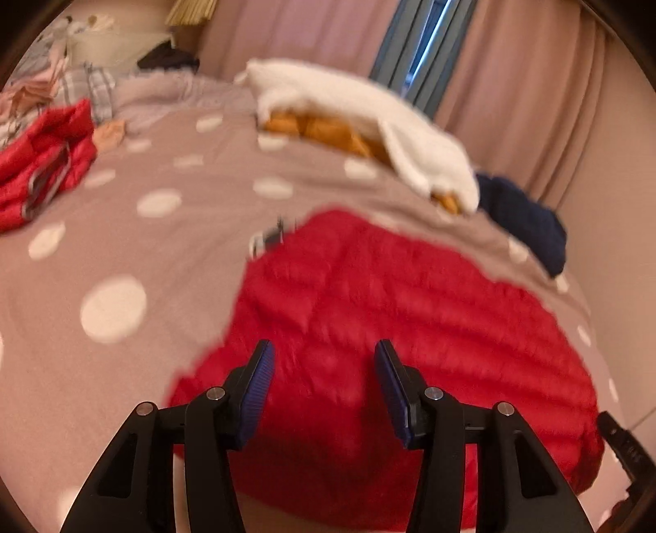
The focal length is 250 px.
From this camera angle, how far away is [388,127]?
462mm

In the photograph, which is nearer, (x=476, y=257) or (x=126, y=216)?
(x=126, y=216)

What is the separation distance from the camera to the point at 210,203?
319 millimetres

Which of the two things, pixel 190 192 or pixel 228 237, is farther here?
pixel 190 192

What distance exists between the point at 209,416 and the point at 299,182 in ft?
1.415

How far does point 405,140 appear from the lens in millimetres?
464

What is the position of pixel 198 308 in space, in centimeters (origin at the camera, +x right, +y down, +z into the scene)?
(-10.8, 2.3, 19.4)

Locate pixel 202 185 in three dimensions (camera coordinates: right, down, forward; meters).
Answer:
(-0.198, -0.152, 0.349)

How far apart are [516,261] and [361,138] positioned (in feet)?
1.449

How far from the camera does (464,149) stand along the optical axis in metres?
1.004

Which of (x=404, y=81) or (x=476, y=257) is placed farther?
(x=404, y=81)

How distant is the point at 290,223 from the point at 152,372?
24.9 centimetres

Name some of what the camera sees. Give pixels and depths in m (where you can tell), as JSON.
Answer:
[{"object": "crumpled red garment", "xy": [40, 165]}, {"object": "taupe bedspread", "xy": [123, 229], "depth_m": 0.233}]

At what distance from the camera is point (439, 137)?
47.6cm

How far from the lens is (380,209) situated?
0.440m

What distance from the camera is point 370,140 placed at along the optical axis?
49.5 centimetres

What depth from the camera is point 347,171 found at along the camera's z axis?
45.1 cm

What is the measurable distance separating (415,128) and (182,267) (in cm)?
53.7
